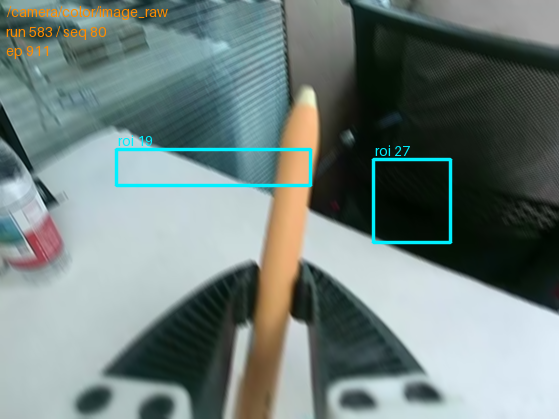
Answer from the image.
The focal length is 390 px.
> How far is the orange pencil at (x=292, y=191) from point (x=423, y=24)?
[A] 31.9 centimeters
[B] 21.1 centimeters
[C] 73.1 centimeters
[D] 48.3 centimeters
[D]
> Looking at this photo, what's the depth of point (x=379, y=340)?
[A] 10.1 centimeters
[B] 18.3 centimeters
[A]
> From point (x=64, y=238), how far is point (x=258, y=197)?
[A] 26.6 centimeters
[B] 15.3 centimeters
[A]
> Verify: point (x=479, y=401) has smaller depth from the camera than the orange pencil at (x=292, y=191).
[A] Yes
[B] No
[B]
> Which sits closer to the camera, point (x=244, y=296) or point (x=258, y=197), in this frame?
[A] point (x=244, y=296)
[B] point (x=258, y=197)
[A]
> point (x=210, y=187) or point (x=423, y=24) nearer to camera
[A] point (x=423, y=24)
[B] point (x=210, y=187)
[A]
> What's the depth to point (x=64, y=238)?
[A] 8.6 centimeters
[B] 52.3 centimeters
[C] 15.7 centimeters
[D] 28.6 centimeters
[B]
